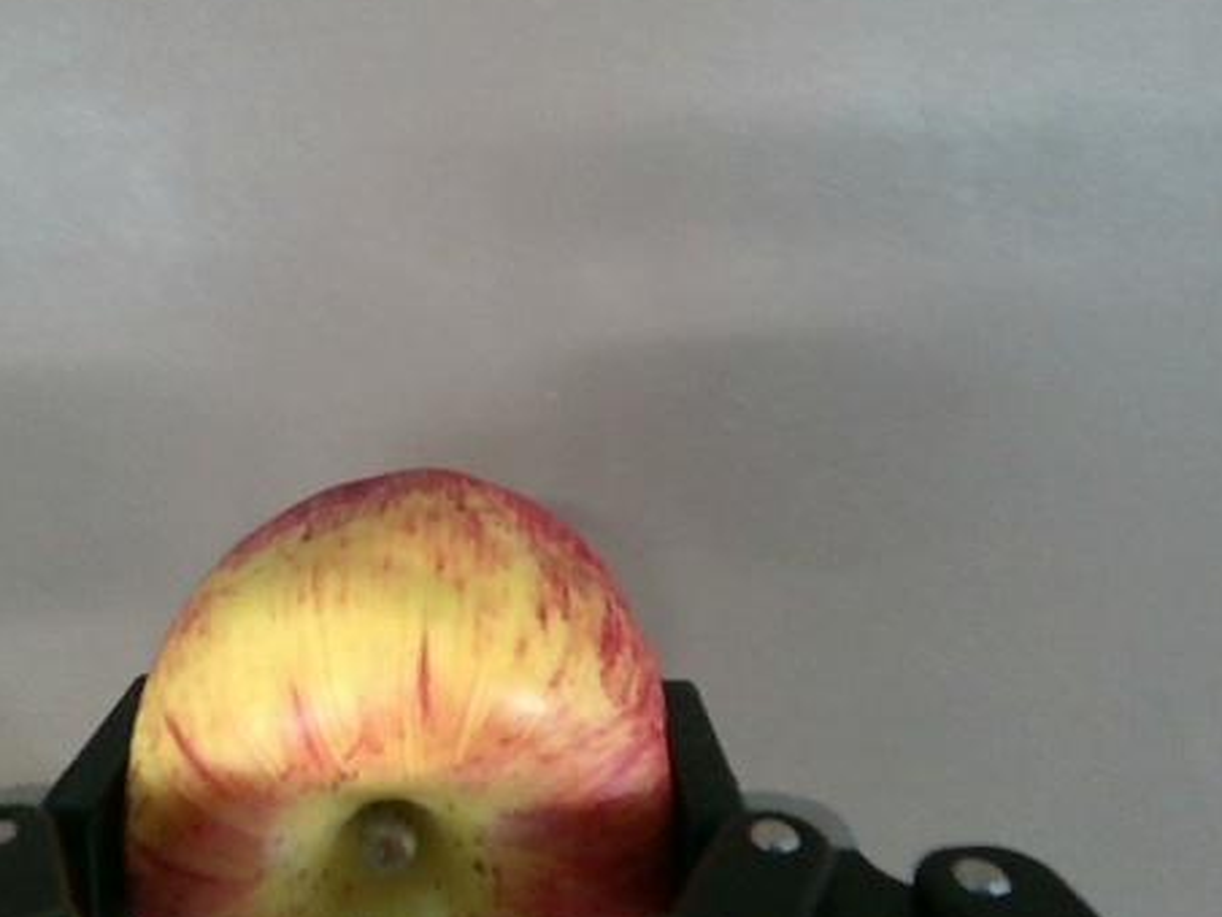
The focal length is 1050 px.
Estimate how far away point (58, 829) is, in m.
0.12
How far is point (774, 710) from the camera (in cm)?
33.6
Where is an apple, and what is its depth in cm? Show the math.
Location: (401, 747)
Edge pixels: (133, 734), (663, 734)
Size in the image = 663 − 133 = 530 px
Real size ≈ 6.2 cm
Depth = focal length × real size / size in the image = 1050 × 6.2 / 530 = 12.3 cm
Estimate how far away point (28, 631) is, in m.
0.32
